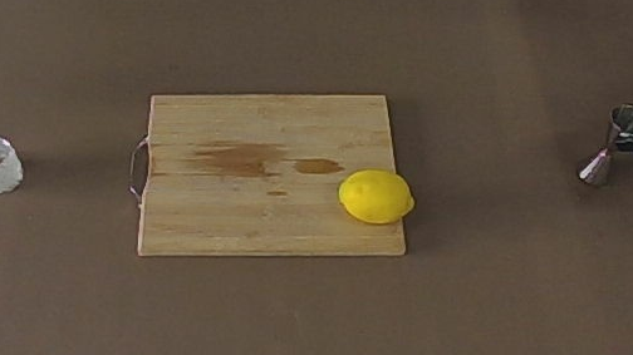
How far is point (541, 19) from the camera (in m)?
1.187
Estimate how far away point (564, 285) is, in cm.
93.7
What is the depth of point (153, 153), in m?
1.027
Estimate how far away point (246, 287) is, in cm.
92.9
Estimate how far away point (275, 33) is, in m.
1.176
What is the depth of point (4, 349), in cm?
88.3
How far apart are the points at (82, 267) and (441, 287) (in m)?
0.438
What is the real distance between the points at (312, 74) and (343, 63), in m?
0.051
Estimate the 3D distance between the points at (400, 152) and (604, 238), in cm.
27.6
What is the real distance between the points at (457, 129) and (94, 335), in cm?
55.3
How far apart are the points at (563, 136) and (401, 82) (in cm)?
23.4
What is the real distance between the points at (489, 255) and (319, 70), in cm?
35.6
